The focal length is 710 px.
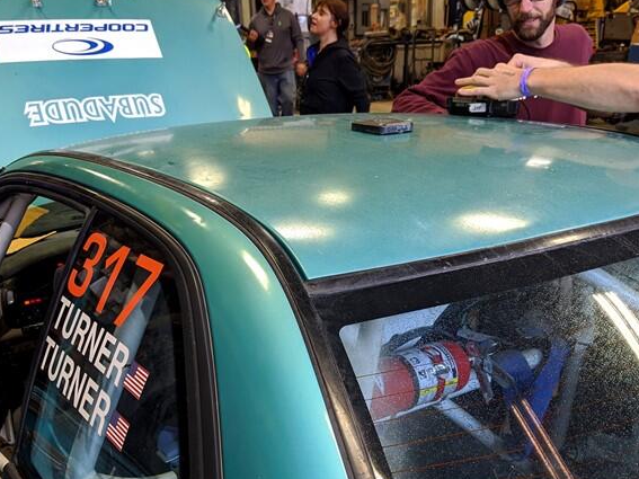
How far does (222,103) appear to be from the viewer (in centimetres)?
305

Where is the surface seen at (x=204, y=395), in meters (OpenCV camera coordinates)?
(-0.13, 0.17, 0.78)

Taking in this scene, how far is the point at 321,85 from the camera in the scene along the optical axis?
4.87 metres

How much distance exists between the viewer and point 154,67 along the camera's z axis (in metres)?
2.93

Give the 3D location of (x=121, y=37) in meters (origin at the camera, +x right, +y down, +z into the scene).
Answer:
(-0.81, -0.82, 2.89)

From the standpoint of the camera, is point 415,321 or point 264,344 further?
point 415,321

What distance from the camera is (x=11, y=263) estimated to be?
210 centimetres

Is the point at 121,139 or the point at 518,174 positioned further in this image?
the point at 121,139

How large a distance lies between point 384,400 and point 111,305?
0.44 metres

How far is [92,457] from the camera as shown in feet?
3.49

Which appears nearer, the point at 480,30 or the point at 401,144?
the point at 401,144

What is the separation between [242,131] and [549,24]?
144 centimetres

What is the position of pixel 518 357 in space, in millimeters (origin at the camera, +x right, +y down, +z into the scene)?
(285, 170, 1014)

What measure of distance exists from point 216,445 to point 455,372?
391 mm

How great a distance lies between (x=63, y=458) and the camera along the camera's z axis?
1144 mm

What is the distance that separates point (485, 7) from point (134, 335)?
10064 millimetres

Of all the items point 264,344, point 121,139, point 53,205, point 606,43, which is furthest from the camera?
point 606,43

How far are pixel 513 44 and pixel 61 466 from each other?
207 centimetres

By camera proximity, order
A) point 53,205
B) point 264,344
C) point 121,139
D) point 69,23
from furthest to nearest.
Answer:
point 69,23
point 53,205
point 121,139
point 264,344

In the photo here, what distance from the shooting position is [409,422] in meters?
0.87

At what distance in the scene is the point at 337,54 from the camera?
4878 mm

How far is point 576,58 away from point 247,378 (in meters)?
2.24

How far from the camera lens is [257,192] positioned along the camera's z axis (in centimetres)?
100
